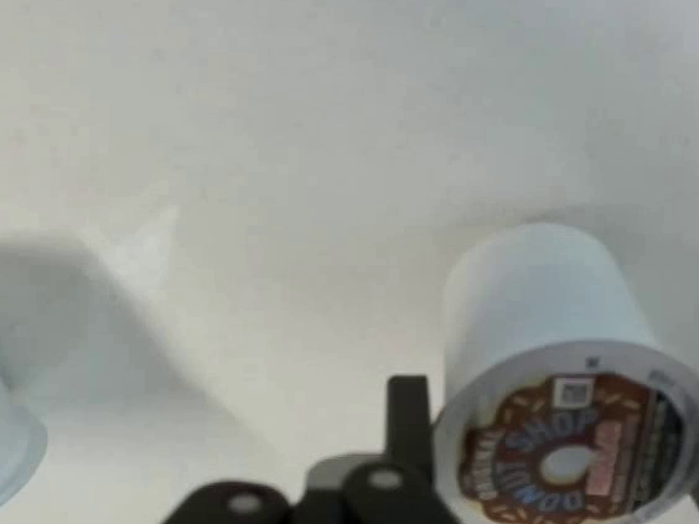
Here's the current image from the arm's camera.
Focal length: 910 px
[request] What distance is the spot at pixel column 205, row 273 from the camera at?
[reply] approximately 186 millimetres
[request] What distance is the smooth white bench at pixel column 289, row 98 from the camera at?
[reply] approximately 164 millimetres
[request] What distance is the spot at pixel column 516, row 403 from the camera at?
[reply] approximately 147 millimetres
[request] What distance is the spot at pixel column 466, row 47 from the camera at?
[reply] approximately 159 millimetres
